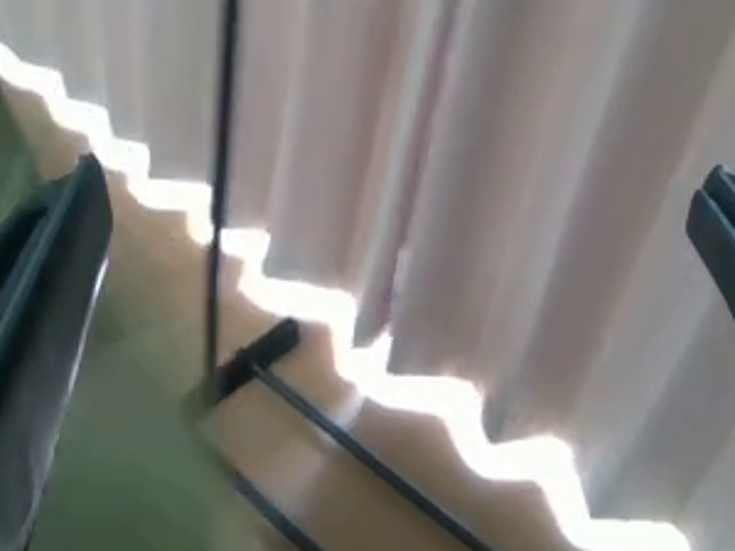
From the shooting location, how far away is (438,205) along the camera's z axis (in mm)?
1028

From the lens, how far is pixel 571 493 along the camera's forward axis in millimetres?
1124

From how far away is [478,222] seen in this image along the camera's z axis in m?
1.021

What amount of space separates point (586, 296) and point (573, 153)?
0.189 metres

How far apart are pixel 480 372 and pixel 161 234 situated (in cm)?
59.6

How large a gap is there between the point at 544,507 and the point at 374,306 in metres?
0.372

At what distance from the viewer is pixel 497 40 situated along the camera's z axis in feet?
2.808

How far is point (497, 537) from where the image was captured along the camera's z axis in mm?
1069

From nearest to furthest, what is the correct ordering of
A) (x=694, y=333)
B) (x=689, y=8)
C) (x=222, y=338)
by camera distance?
(x=689, y=8) → (x=694, y=333) → (x=222, y=338)

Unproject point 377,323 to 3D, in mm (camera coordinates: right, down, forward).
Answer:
(14, 73, 1242)

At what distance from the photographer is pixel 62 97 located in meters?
1.463

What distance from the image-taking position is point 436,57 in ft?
3.059

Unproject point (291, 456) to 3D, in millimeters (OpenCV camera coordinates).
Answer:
(-106, 249, 1115)

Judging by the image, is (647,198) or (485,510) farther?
(485,510)

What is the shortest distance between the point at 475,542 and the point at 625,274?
400mm

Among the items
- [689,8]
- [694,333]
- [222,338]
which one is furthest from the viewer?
[222,338]

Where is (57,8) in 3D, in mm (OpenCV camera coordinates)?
(-528, -454, 1320)

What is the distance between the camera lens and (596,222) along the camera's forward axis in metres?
0.914

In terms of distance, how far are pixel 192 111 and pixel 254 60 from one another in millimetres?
187

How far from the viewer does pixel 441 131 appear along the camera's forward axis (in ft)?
3.195

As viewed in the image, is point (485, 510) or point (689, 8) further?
point (485, 510)

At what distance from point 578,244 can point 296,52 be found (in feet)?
1.455
